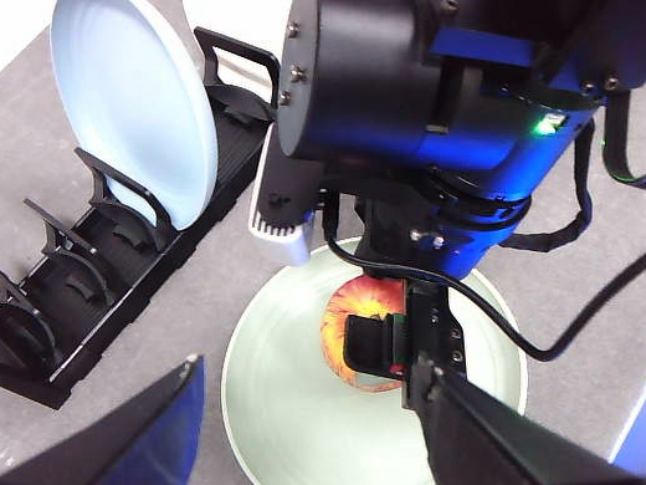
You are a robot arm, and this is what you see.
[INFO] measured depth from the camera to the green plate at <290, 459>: 36.9 cm.
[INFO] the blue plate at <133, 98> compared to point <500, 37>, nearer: Point <500, 37>.
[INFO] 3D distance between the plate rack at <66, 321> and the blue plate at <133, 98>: 19.6 cm.
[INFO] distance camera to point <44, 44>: 74.4 cm.
